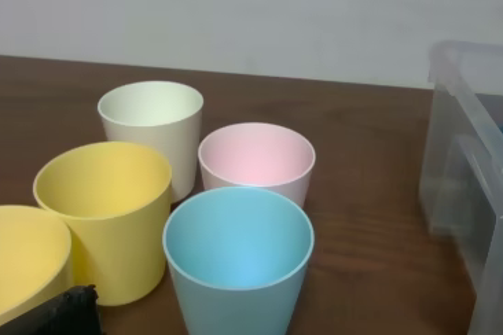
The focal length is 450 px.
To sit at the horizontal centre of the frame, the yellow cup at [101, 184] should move right.
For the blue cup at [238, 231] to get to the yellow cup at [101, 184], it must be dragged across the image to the left.
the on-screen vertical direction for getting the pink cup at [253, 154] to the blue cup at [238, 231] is down
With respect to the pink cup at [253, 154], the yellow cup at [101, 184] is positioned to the left in the frame.
